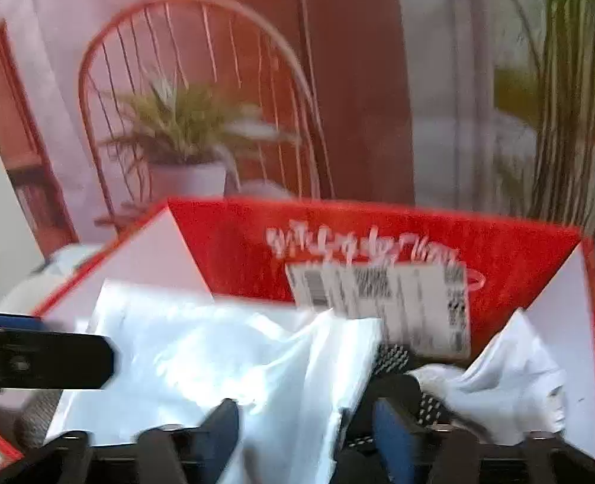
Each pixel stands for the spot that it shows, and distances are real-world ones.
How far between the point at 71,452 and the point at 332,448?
0.091 m

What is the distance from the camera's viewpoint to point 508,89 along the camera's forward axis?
0.417 metres

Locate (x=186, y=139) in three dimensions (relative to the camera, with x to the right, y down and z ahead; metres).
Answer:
(-0.160, -0.150, 0.618)

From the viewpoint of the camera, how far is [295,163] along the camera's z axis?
1.899 feet

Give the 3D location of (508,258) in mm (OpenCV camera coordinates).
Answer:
(128, 7, 249)

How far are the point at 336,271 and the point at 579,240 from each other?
0.164 m

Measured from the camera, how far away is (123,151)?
2.220 ft

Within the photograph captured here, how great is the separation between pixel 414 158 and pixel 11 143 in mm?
790

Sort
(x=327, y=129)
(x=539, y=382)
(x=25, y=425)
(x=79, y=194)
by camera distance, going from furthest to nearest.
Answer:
(x=79, y=194)
(x=327, y=129)
(x=25, y=425)
(x=539, y=382)

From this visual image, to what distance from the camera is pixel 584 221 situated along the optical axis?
0.444m

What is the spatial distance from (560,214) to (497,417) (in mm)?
403

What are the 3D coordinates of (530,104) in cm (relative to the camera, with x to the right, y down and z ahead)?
(24.5, -15.5, 41.3)

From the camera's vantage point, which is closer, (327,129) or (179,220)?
(179,220)

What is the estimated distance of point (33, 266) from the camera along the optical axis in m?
1.097

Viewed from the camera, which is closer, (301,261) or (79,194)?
(301,261)

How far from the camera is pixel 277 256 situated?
1.073ft

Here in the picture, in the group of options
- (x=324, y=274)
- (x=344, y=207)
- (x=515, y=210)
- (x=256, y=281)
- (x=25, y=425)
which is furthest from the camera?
(x=515, y=210)

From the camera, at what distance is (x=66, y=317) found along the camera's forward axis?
0.855 ft

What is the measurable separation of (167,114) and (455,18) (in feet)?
1.334

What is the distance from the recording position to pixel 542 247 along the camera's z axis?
0.771 feet

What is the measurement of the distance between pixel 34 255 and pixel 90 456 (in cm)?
121.4

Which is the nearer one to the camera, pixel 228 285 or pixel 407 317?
pixel 407 317

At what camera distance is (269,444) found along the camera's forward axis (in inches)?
5.67
